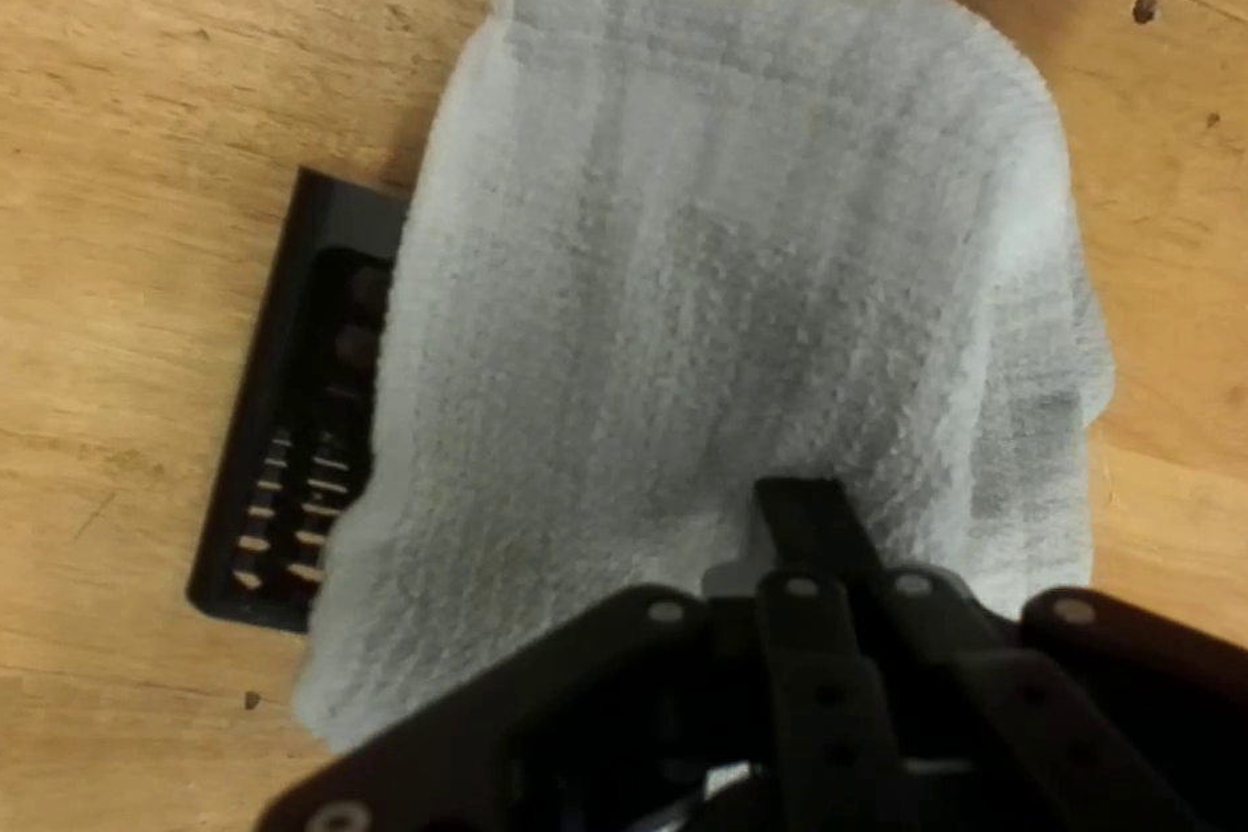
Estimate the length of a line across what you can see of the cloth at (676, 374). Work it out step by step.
Actual size ~ 12.5 cm
Opposite edges: (383, 337), (1084, 427)
Size in pixels = sqrt((1084 - 383)**2 + (427 - 337)**2) = 707 px
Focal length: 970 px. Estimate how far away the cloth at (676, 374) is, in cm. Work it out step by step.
Distance from the camera = focal length * actual size / size in pixels = 970 * 12.5 / 707 = 17.1 cm
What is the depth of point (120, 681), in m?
0.302
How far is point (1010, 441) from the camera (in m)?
0.175
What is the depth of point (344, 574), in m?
0.168
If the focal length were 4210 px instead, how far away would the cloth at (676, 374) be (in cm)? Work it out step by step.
Distance from the camera = focal length * actual size / size in pixels = 4210 * 12.5 / 707 = 74.4 cm
